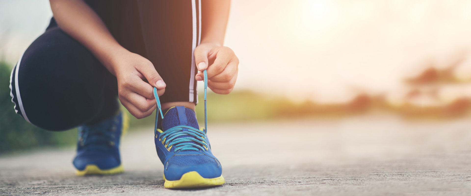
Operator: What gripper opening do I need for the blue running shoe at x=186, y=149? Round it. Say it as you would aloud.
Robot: Three inches
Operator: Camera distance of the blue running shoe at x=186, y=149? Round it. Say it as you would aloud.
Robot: Twenty-seven inches
